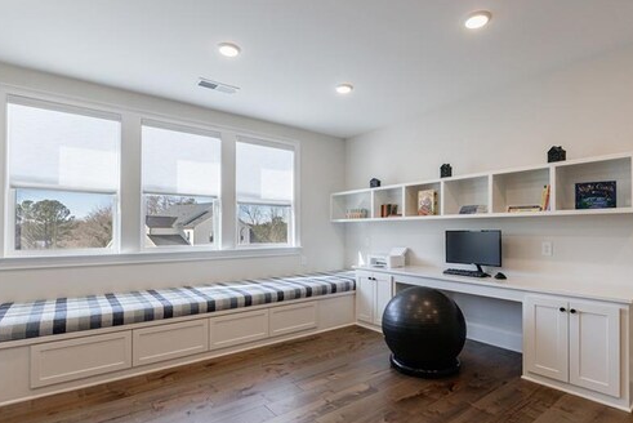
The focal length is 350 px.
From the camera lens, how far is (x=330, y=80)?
355cm

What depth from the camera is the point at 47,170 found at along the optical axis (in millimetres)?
3460

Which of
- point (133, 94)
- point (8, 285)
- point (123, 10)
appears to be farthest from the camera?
point (133, 94)

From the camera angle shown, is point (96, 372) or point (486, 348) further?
point (486, 348)

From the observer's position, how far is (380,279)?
13.5 ft

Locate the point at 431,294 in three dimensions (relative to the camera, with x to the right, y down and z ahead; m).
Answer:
(1.00, 0.73, 2.93)

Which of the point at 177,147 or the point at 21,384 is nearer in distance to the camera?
the point at 21,384

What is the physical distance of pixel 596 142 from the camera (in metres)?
2.93

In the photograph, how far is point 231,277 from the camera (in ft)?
14.6

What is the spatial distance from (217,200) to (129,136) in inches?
45.3

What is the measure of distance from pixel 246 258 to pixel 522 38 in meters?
3.71

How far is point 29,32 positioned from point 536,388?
15.5 feet

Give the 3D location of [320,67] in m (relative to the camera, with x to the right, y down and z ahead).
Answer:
(0.05, -1.30, 3.28)

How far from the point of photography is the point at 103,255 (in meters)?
3.62

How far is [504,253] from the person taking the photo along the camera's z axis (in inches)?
138

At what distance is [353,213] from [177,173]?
7.78 ft

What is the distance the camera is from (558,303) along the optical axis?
8.34ft

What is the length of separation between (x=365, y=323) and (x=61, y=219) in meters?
3.45

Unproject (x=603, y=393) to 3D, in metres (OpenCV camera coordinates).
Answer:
(2.05, 1.30, 2.29)

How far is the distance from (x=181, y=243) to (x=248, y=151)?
148cm

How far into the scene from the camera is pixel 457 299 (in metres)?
3.94

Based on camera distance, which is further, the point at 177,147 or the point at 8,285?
the point at 177,147

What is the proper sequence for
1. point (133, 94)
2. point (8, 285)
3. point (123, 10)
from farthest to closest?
1. point (133, 94)
2. point (8, 285)
3. point (123, 10)
